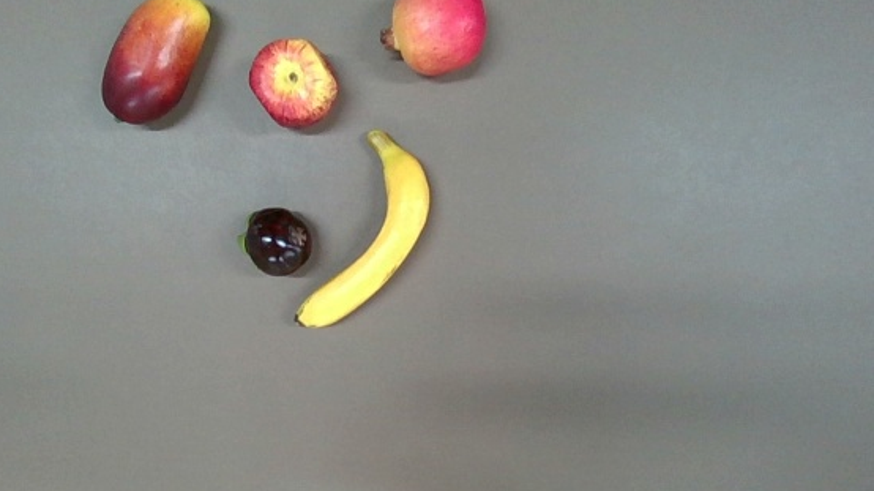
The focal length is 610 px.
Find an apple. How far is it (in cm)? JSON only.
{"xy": [294, 82], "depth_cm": 49.8}
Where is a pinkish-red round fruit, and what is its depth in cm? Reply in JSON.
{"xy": [437, 29], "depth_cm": 48.0}
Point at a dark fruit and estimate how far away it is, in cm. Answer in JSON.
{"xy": [276, 240], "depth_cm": 53.5}
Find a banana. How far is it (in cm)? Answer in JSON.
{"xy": [346, 292], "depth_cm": 55.8}
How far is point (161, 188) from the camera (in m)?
0.579
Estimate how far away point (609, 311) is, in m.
0.589
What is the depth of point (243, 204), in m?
0.580
